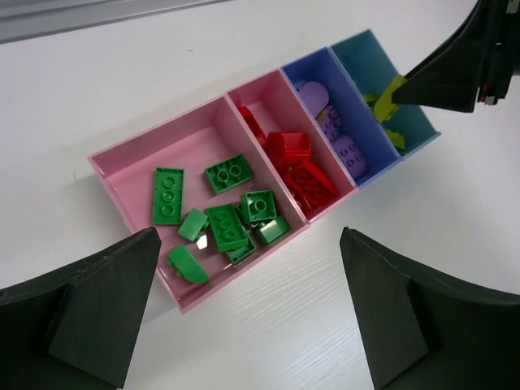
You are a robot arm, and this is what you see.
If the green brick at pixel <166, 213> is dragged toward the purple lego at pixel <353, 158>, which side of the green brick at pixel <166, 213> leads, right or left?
right
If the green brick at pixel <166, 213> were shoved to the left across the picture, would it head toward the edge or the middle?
the edge
